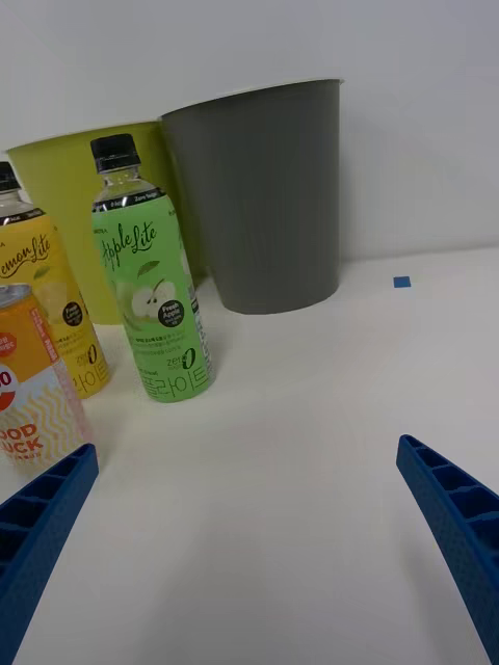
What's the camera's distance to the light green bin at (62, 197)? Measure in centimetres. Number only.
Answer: 45.9
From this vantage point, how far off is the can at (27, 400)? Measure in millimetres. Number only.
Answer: 231
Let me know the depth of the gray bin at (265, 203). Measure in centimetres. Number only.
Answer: 41.8
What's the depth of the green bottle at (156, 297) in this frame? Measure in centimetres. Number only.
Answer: 30.3
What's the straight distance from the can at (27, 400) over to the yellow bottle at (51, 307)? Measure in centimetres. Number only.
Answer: 12.8
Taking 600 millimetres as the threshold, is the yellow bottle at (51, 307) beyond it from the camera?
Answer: No.
